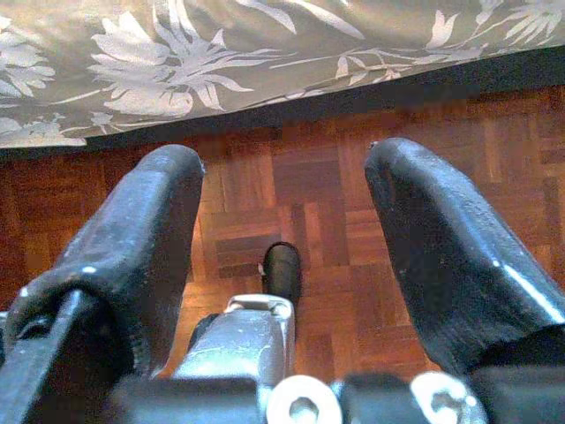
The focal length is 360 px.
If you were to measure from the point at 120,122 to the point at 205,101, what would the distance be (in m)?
0.129

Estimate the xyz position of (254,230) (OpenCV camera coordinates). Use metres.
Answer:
(-0.050, 0.043, 0.703)

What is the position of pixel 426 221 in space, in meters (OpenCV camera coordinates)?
(0.029, 0.002, 0.070)

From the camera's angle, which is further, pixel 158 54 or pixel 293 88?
pixel 293 88

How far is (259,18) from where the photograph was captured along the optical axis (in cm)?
32.6

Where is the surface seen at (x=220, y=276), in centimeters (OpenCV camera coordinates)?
(-11.9, 13.4, 70.5)

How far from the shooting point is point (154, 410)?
0.148 feet

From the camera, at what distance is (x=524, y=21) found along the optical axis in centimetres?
41.0

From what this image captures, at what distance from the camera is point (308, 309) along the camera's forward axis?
0.698 m

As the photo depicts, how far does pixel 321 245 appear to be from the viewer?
700mm

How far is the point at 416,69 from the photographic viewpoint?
0.486 meters

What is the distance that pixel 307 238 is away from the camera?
0.700 meters

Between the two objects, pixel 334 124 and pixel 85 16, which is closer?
pixel 85 16

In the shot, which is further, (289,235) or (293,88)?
(289,235)

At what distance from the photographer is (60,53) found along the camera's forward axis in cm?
32.8

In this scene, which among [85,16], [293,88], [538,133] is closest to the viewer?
[85,16]

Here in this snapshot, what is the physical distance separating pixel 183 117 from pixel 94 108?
11.8 cm

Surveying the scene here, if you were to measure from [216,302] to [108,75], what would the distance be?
472 mm

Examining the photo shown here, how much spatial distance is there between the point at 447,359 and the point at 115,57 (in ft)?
1.249

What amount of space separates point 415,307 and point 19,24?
1.251 feet

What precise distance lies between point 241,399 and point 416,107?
74.0 cm

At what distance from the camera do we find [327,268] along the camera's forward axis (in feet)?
2.293

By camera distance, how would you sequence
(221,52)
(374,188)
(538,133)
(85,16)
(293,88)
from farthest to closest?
(538,133) → (293,88) → (221,52) → (85,16) → (374,188)
